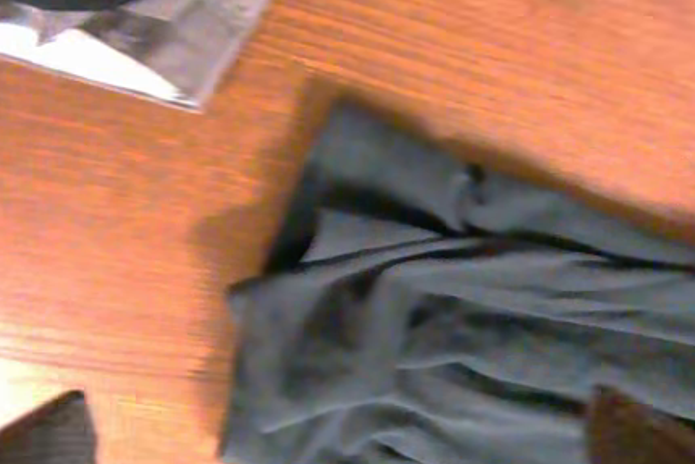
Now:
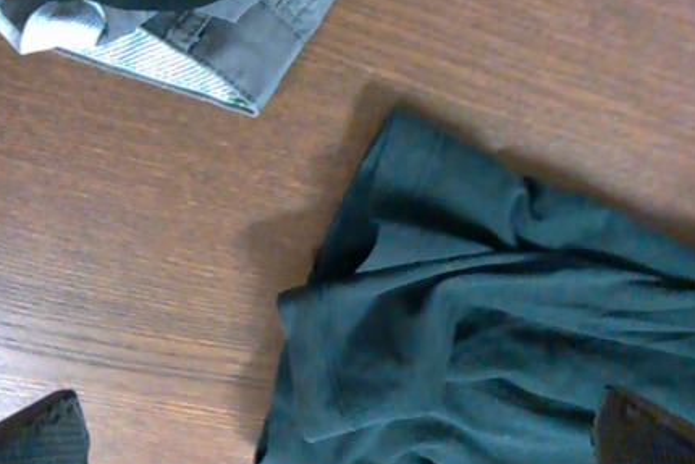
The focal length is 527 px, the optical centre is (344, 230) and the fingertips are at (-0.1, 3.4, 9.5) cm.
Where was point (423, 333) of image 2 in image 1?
[371, 320]
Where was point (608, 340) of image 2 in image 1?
[559, 321]
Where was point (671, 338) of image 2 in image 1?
[620, 316]
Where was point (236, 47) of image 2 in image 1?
[174, 45]
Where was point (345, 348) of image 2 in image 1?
[295, 337]
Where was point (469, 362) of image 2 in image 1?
[424, 348]
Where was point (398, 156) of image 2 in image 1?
[341, 147]
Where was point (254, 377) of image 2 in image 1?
[213, 371]
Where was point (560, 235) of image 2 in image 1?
[506, 219]
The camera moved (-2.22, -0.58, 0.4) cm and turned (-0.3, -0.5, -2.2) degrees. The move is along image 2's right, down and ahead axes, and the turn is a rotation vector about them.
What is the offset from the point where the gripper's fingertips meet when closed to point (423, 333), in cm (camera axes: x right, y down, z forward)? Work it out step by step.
Same point in image 1: (371, 320)
Lens distortion: small
With the camera's turn undone = (371, 320) rotated by (0.3, 0.5, 2.2) degrees = (372, 318)
Disparity in x = 372 − 423 = -51 px
Pixels from centre = 372 − 344 = 28 px
Depth = (focal length × move right − pixels from centre × move ahead) ÷ disparity = (527 × (-2.22) − 28 × 0.4) ÷ (-51) = (-1169.94 − 11.2) ÷ (-51) = -1181.14 ÷ (-51) = 23.2 cm
Right of the camera = (x − centre x) × depth ÷ focal length = (423 − 344) × 23.2 ÷ 527 = 3.5 cm
Down from the camera = (y − centre y) × depth ÷ focal length = (333 − 230) × 23.2 ÷ 527 = 4.5 cm
Offset = (right, down, depth) − fingertips = (3.5, 4.5, 23.2) − (-0.1, 3.4, 9.5) = (3.6, 1.1, 13.7) cm
Would closing now pinch that exact spot? no
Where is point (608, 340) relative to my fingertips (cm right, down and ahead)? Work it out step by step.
Same point in image 1: (559, 321)
Lens distortion: small
With the camera's turn undone = (559, 321) rotated by (0.3, 0.5, 2.2) degrees = (561, 327)
Disparity in x = 561 − 608 = -47 px
Pixels from centre = 561 − 344 = 217 px
Depth = (focal length × move right − pixels from centre × move ahead) ÷ disparity = (527 × (-2.22) − 217 × 0.4) ÷ (-47) = (-1169.94 − 86.8) ÷ (-47) = -1256.74 ÷ (-47) = 26.7 cm
Right of the camera ≈ 13.5 cm
Down from the camera ≈ 5.6 cm
Offset = (right, down, depth) − fingertips = (13.5, 5.6, 26.7) − (-0.1, 3.4, 9.5) = (13.6, 2.2, 17.2) cm
Would closing now pinch that exact spot? no
